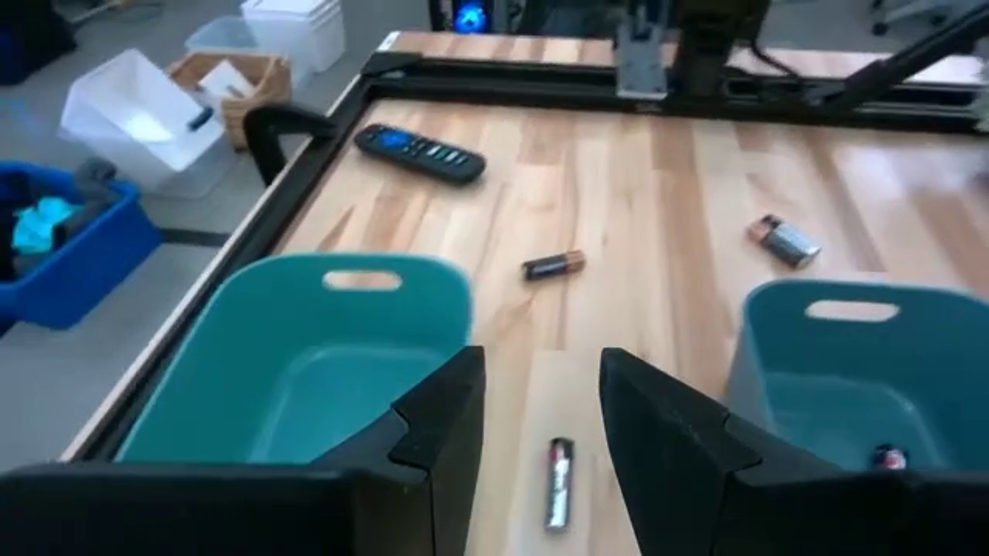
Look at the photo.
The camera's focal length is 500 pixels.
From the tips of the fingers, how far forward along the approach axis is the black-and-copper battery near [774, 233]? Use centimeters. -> roughly 29.5 centimeters
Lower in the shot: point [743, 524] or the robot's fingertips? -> point [743, 524]
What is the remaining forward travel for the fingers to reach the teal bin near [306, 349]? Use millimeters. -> roughly 204 millimeters
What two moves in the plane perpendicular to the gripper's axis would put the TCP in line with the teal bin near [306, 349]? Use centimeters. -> left: 14.1 centimeters; down: 10.2 centimeters
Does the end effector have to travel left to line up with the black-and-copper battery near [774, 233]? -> no
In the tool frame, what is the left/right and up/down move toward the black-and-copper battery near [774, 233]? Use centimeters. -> right: 21.1 centimeters; down: 4.4 centimeters
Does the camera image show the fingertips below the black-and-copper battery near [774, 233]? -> yes
